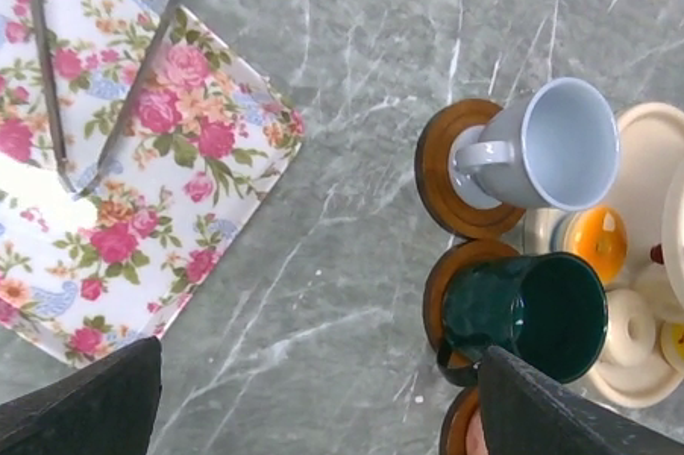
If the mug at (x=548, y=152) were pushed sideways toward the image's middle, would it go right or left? Left.
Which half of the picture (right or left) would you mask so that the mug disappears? Right.
